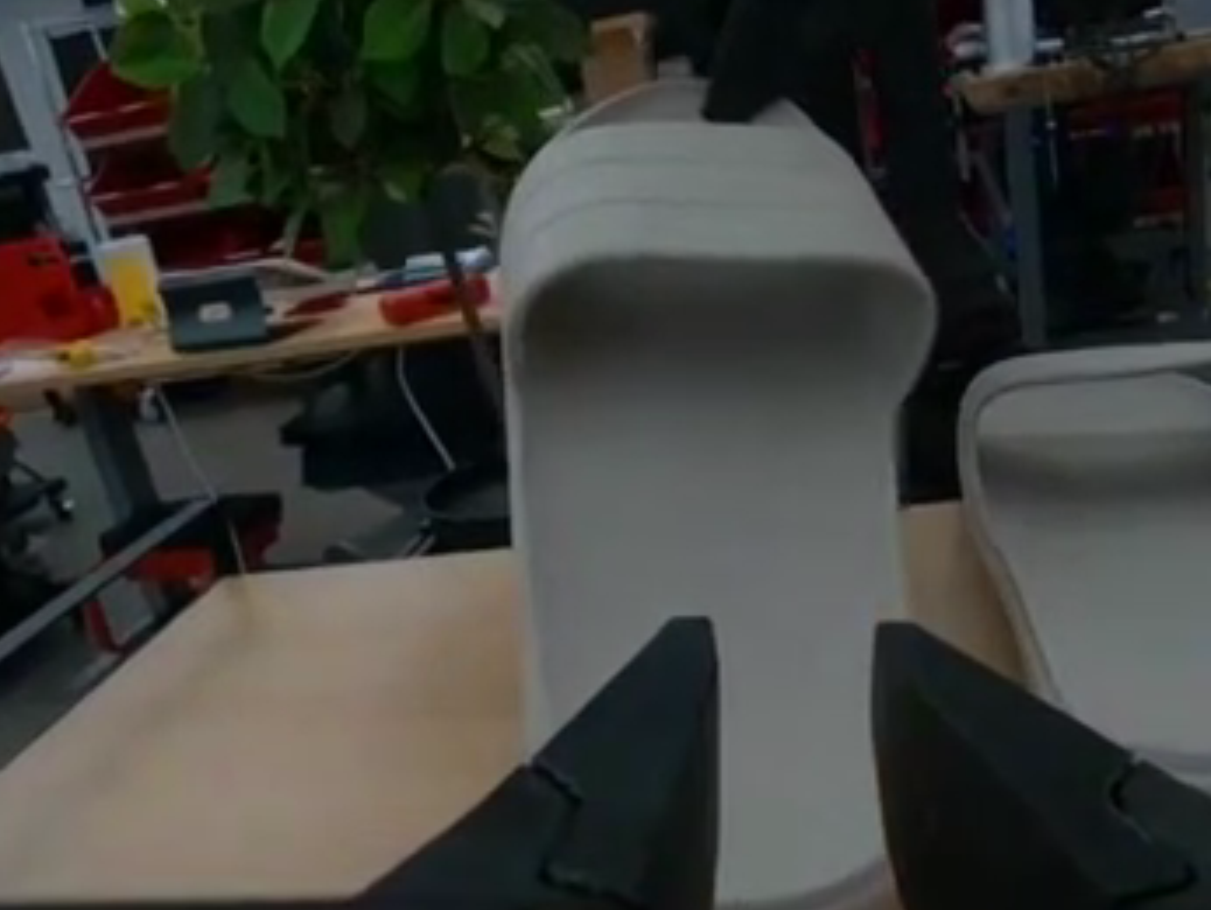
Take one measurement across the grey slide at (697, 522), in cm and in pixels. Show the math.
Physical span ≈ 9.0 cm
Edge pixels: (516, 530), (893, 515)
Span in pixels = √((893 - 516)² + (530 - 515)²) = 377 px
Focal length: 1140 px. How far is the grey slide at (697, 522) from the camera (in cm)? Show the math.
Depth = focal length · physical span / span in pixels = 1140 · 9.0 / 377 = 27.2 cm
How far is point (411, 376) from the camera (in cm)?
268.4
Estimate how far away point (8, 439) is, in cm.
333.8
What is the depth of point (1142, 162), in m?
3.43
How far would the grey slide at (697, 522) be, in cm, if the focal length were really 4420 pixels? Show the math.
Depth = focal length · physical span / span in pixels = 4420 · 9.0 / 377 = 105.5 cm
